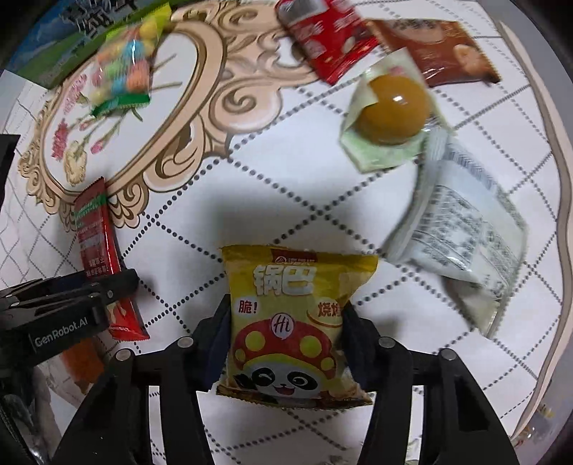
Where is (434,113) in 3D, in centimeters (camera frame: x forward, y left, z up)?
(9.0, -8.7, 7.5)

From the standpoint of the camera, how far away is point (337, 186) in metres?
0.11

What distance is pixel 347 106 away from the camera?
0.10 meters

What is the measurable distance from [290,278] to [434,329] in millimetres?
94

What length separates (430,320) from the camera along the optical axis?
0.332ft

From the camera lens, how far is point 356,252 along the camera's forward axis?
0.11m

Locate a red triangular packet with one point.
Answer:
(326, 39)

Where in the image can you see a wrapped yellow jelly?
[390, 107]

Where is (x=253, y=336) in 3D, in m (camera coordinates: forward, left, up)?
(0.087, 0.013, -0.040)

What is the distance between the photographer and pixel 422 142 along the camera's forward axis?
0.310 ft

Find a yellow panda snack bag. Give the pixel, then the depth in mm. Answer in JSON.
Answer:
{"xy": [290, 322], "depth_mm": 86}

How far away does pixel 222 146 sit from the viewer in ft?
0.36

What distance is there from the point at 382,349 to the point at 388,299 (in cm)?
4.8

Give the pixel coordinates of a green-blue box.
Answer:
(72, 43)

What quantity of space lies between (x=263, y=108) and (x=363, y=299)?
116mm

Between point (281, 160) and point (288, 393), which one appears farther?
point (281, 160)

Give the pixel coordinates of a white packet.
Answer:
(462, 233)

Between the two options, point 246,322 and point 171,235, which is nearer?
point 246,322

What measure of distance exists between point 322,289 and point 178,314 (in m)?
0.10

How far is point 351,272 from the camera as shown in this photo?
0.09 meters

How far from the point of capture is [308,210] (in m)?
0.11

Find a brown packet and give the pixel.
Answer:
(433, 50)
